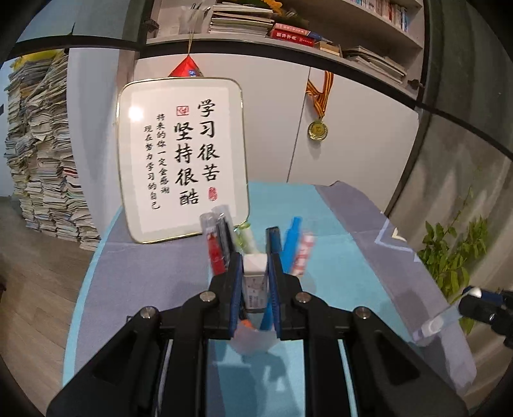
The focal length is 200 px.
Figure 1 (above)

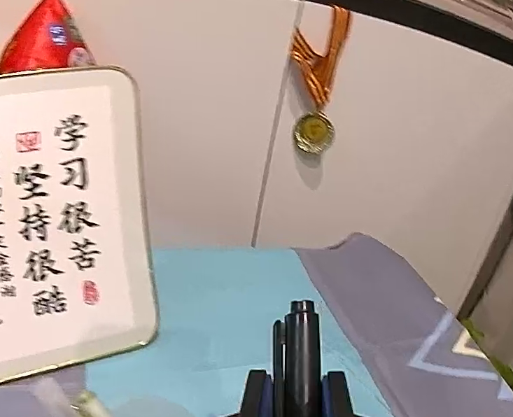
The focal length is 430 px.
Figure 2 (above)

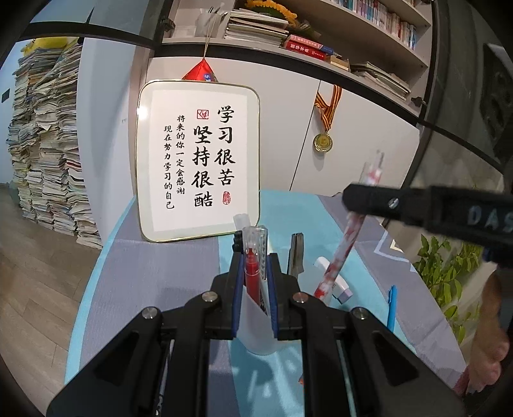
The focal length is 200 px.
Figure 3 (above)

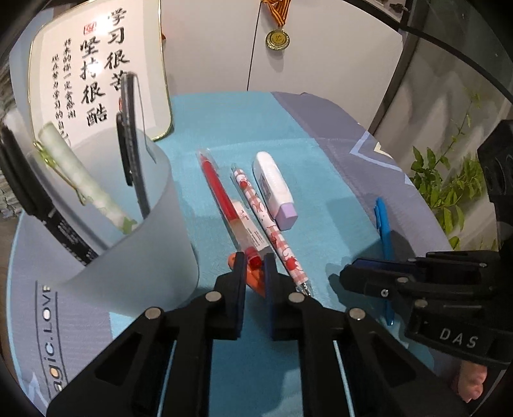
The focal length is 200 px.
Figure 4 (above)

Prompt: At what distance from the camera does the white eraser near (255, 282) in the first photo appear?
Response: 11.1 cm

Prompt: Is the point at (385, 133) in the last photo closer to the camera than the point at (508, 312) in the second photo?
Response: yes

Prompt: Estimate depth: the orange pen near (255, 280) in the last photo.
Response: 12.5 cm

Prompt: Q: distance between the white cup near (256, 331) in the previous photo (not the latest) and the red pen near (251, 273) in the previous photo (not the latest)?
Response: 6.5 cm

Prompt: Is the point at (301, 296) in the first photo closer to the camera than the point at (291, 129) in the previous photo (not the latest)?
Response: yes

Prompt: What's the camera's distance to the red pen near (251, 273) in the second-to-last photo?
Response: 11.2 cm

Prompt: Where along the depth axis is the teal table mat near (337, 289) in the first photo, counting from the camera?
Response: 23.9 cm

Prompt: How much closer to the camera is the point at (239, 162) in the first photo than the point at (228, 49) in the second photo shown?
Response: 28.6 cm

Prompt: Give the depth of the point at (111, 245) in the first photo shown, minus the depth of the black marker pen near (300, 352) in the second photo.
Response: 11.9 cm

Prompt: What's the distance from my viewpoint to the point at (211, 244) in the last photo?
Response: 14.5 cm

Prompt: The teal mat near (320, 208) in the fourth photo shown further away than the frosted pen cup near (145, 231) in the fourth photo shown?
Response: yes

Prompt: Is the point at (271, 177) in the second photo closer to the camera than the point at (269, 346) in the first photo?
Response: no

